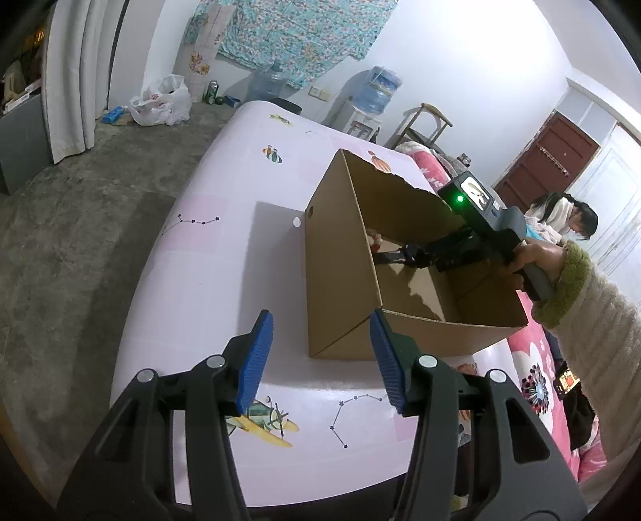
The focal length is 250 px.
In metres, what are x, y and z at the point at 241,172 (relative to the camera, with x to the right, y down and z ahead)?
(-0.123, -0.126, 0.347)

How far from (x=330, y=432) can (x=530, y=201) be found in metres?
3.241

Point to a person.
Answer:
[569, 217]

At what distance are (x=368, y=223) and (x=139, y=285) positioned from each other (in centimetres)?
32.8

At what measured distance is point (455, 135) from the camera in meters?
2.036

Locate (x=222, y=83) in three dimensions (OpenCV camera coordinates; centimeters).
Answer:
(-77.2, -131.8, 144.7)

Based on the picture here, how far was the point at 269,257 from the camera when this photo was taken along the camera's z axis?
0.911ft

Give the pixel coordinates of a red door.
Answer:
(549, 160)

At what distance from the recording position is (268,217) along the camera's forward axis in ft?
1.034

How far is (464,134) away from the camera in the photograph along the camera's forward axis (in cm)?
201.8

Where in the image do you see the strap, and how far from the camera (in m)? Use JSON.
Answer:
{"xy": [387, 257], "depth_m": 0.371}

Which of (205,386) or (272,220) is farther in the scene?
(272,220)

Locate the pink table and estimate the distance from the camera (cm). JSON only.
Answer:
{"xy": [224, 281], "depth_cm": 23.2}

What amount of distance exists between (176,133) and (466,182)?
142.9 centimetres

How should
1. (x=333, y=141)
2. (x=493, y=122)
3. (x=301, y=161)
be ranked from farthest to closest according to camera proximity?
(x=493, y=122), (x=333, y=141), (x=301, y=161)

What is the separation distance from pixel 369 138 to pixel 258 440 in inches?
80.94

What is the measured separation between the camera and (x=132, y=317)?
0.579 ft

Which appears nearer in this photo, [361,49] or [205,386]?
[205,386]

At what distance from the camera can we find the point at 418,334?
188mm

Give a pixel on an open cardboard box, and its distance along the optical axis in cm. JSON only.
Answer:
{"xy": [341, 281], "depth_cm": 20.7}

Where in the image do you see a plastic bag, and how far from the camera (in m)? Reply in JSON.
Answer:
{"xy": [160, 104], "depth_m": 0.971}

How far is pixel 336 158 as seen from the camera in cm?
28.6

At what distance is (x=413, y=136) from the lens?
6.175 ft
